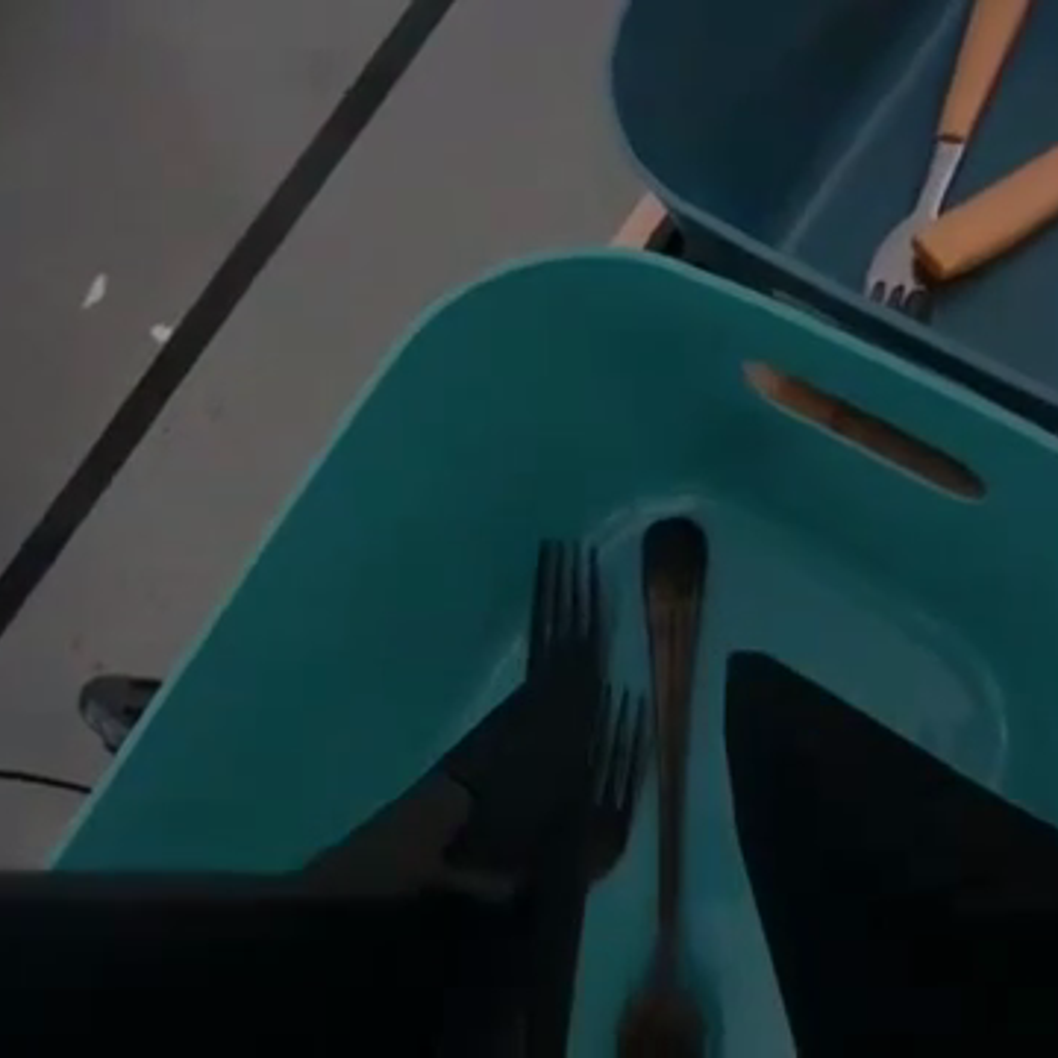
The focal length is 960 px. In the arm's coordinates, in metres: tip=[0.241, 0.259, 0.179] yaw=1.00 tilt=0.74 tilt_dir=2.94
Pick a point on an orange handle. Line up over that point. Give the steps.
Orange handle: pixel (1027, 201)
Spot straight below the gripper: (828, 800)
Offset right in the picture ≈ 0.077 m
Offset up in the picture ≈ 0.174 m
Picture right, in the arm's axes = (cos(yaw), sin(yaw)) = (cos(1.00), sin(1.00)) = (0.540, 0.841)
Picture up, in the arm's axes = (-sin(yaw), cos(yaw)) = (-0.841, 0.540)
Move = offset right · picture right + offset up · picture up = 0.077 · (0.540, 0.841) + 0.174 · (-0.841, 0.540) = (-0.105, 0.159) m
Target = tip + move = (0.241, 0.259) + (-0.105, 0.159) = (0.136, 0.418) m
Length of the move = √((-0.105)² + 0.159²) = 0.191 m
Lined up to begin with (within 0.02 m)? 0.191 ≥ 0.02, so no
